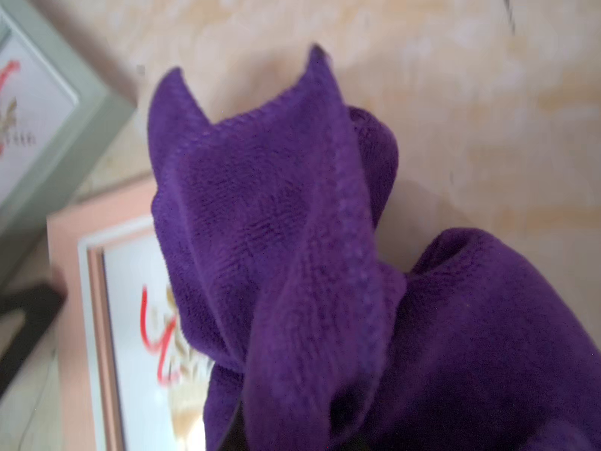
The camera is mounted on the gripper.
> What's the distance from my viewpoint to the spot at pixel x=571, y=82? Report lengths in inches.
4.8 in
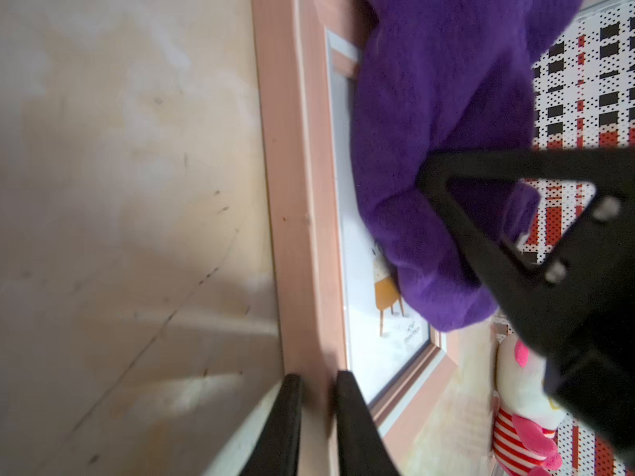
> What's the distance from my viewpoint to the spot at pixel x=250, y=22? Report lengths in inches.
3.5 in
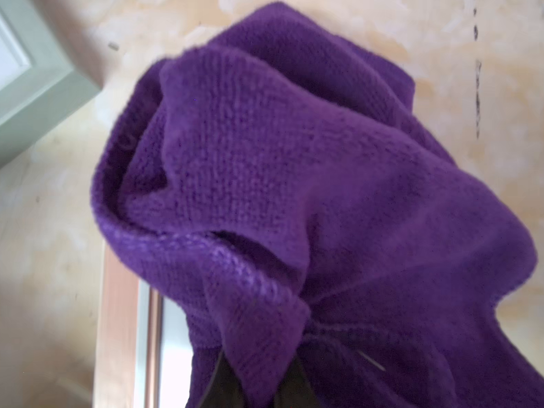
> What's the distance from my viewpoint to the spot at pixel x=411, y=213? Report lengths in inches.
3.5 in
